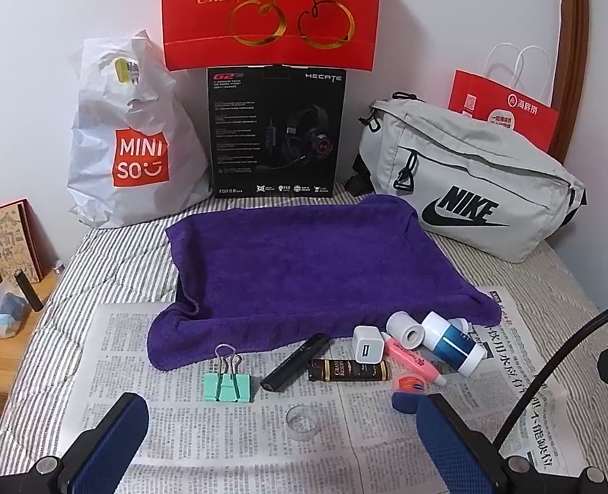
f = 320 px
Prompt: How much distance lies between the pink tube located at <414, 359> and the dark gold-lettered tube located at <348, 371>, point to point, in millimeters?
Response: approximately 70 millimeters

Prompt: How much distance separates the camera from the blue-orange jar located at <411, 391>, in millimeters?
Response: approximately 252 millimeters

Prompt: Tell me the distance between the newspaper located at <236, 490> and the blue-white bottle located at <453, 342>. Answer in millimeters.
Response: approximately 244 millimeters

Prompt: How far is the purple towel located at <314, 265> from the blue-orange jar located at <411, 391>, in millimeters?
Response: approximately 205 millimeters

